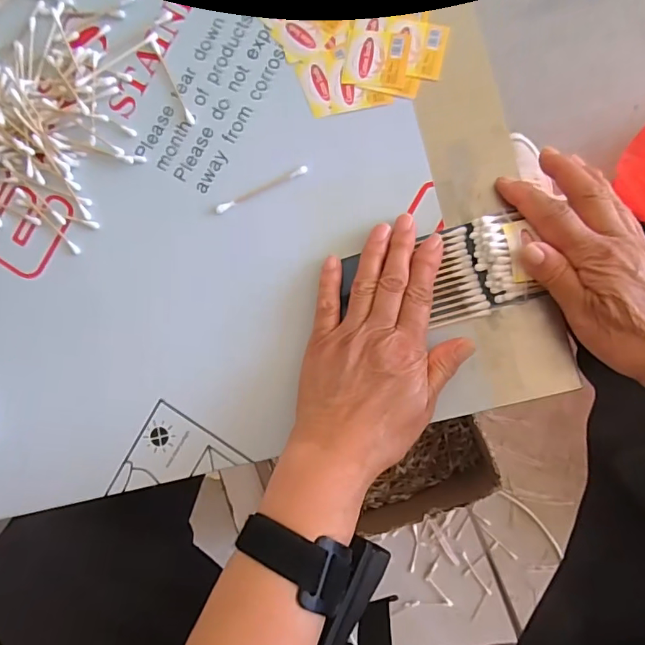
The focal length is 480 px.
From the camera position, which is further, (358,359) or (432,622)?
(432,622)

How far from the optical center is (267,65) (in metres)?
0.361

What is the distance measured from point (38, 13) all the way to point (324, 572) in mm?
451

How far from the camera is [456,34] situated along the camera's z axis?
33.8 cm

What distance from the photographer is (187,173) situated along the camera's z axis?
36.5cm

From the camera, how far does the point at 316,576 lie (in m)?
0.252

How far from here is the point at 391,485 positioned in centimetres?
70.7

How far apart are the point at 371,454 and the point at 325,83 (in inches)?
10.26

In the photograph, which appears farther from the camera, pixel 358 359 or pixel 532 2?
pixel 532 2

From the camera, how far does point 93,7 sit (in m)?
0.384

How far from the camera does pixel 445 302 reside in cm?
32.9

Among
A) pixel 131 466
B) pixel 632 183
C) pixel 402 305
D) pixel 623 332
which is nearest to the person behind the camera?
pixel 623 332

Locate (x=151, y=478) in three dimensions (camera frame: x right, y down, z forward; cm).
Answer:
(-12.6, 11.5, 35.7)

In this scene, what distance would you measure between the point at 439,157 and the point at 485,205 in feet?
0.152

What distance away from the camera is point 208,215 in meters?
0.362

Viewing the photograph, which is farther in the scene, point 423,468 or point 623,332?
point 423,468

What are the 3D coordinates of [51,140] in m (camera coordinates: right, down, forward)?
(-0.205, -0.138, 0.367)

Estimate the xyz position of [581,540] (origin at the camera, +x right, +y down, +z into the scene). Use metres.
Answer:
(0.170, 0.143, 0.318)

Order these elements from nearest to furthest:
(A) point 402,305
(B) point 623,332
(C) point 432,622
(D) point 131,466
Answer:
(B) point 623,332, (A) point 402,305, (D) point 131,466, (C) point 432,622

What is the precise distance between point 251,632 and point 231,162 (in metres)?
0.300

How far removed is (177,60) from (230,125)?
2.64 inches

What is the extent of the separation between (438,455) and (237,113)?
55.2cm

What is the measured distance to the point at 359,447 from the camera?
285mm
